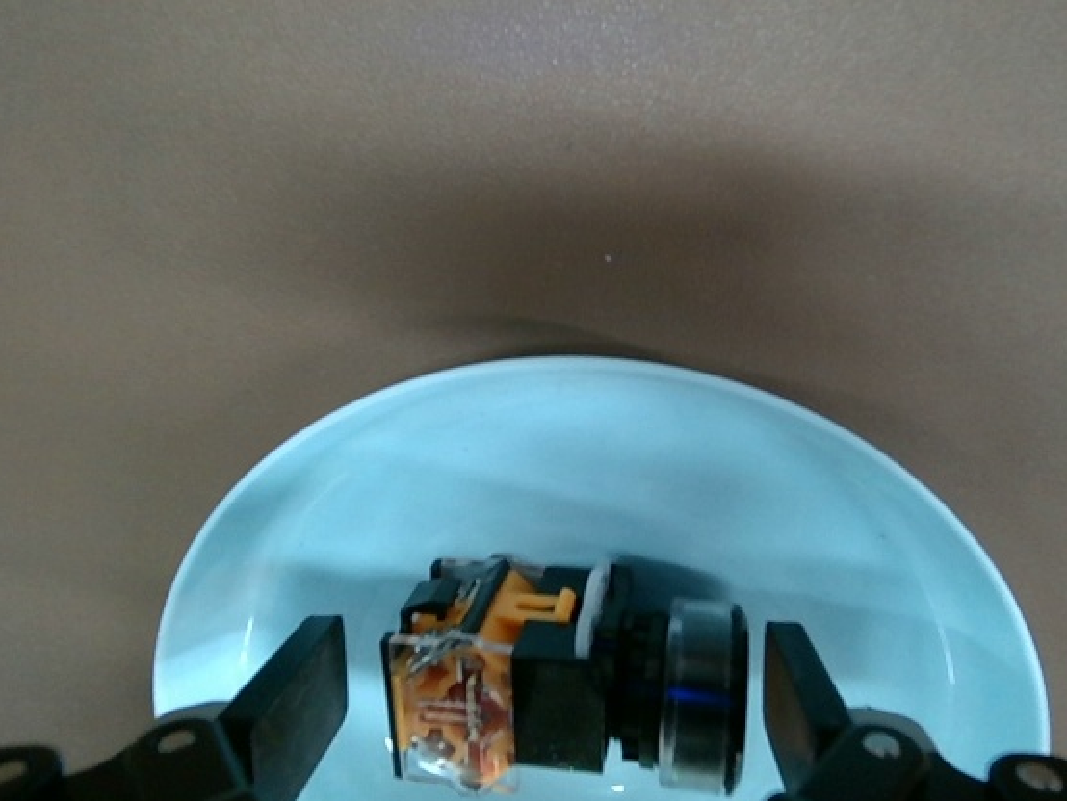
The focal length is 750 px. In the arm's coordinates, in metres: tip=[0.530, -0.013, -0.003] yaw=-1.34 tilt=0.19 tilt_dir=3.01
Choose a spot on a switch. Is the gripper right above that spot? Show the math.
Switch: pixel (559, 672)
Going straight down, the gripper lands at: (562, 641)
Offset right in the picture: about 0.003 m
Offset up in the picture: about 0.015 m (measured in the arm's xy plane; from this camera angle, the point appears below the landing spot)
Picture right, in the arm's axes = (cos(yaw), sin(yaw)) = (cos(-1.34), sin(-1.34)) = (0.229, -0.973)
Picture up, in the arm's axes = (-sin(yaw), cos(yaw)) = (0.973, 0.229)
Move = offset right * picture right + offset up * picture up = 0.003 * (0.229, -0.973) + 0.015 * (0.973, 0.229) = (0.015, 0.001) m
Target = tip + move = (0.530, -0.013) + (0.015, 0.001) = (0.545, -0.012) m
Distance to move = sqrt(0.015^2 + 0.001^2) = 0.015 m
Lined up (within 0.02 m)? 0.015 < 0.02, so yes
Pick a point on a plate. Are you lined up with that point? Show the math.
Plate: pixel (567, 465)
Going straight down, the gripper lands at: (562, 641)
Offset right in the picture: about 0.003 m
Offset up in the picture: about 0.044 m
Picture right, in the arm's axes = (cos(yaw), sin(yaw)) = (cos(-1.34), sin(-1.34)) = (0.229, -0.973)
Picture up, in the arm's axes = (-sin(yaw), cos(yaw)) = (0.973, 0.229)
Move = offset right * picture right + offset up * picture up = 0.003 * (0.229, -0.973) + 0.044 * (0.973, 0.229) = (0.043, 0.007) m
Target = tip + move = (0.530, -0.013) + (0.043, 0.007) = (0.573, -0.006) m
Distance to move = sqrt(0.043^2 + 0.007^2) = 0.044 m
Lined up (within 0.02 m)? 0.044 >= 0.02, so no
